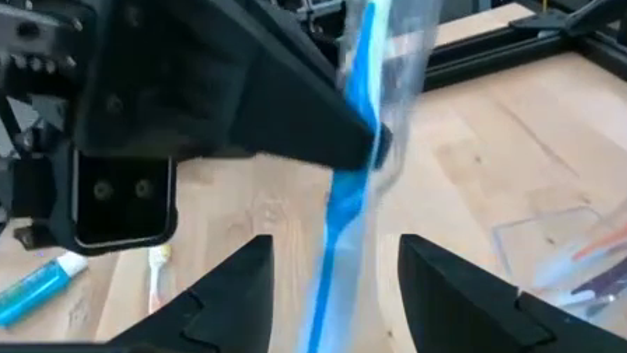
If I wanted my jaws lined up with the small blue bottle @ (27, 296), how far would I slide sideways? Left by 25.8 cm.
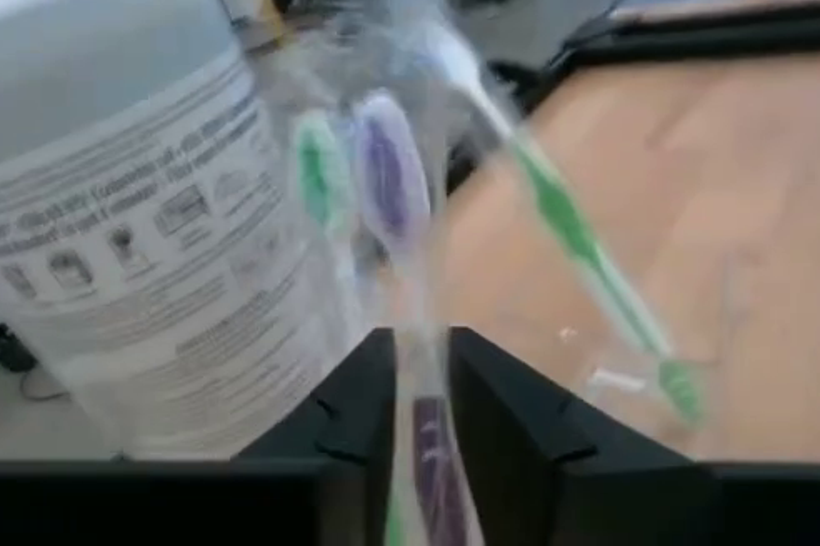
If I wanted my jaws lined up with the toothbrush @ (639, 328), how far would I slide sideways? Right by 11.7 cm.
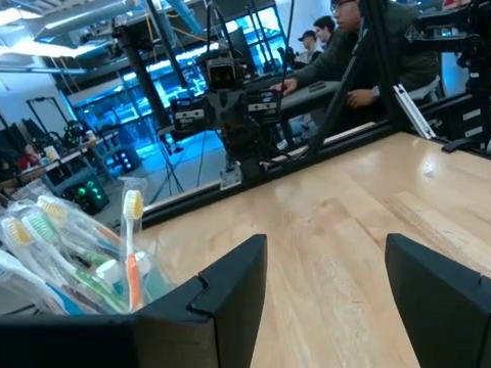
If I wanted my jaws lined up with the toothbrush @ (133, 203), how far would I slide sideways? Left by 16.6 cm.
